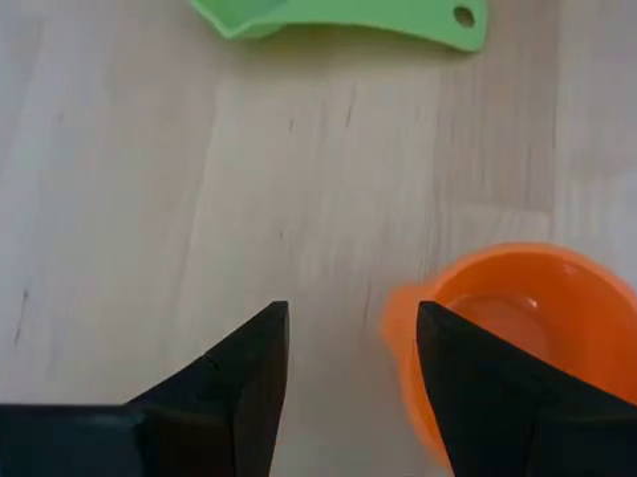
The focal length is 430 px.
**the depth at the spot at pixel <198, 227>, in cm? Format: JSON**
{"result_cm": 17.4}

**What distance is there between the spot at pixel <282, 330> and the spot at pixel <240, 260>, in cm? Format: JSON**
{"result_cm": 8.5}

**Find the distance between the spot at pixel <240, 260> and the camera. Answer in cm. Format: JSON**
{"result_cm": 17.0}

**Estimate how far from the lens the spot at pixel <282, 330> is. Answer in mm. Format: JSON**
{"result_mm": 89}

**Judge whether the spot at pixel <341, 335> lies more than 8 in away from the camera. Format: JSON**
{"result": false}

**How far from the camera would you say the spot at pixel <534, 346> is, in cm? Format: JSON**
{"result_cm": 14.8}

